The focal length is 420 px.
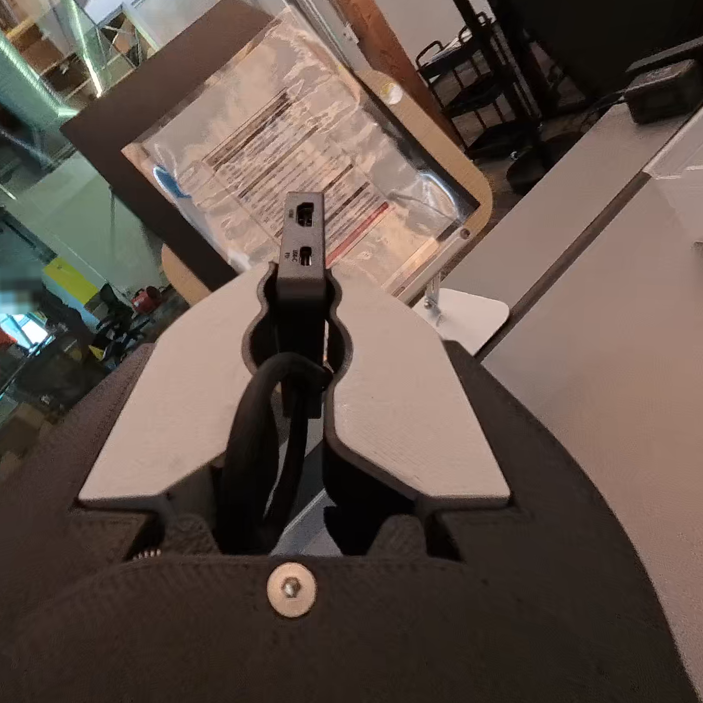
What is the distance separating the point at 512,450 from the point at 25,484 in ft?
0.259

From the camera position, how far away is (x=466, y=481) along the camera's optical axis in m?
0.071

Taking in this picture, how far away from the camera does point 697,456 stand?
34.7 cm

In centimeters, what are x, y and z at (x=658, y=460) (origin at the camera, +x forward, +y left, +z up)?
(35.9, -22.8, -7.8)

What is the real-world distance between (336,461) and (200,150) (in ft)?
1.425

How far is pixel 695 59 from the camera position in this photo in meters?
0.585

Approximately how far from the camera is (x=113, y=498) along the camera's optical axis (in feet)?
0.207

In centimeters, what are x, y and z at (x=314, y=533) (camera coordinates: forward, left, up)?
(49.9, 4.6, -20.1)

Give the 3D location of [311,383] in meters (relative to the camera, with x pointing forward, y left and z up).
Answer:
(0.114, 0.012, -0.008)

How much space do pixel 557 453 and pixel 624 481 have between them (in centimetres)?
34.2

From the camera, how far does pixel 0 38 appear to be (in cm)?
277.1

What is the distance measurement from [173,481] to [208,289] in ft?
1.281

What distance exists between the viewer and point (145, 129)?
412 millimetres

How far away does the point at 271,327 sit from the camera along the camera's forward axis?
105 mm

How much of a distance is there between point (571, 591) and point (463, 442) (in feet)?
0.077

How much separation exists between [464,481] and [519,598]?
1.8 centimetres

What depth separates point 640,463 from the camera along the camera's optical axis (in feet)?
1.196

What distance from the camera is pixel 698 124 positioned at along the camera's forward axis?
42.3cm
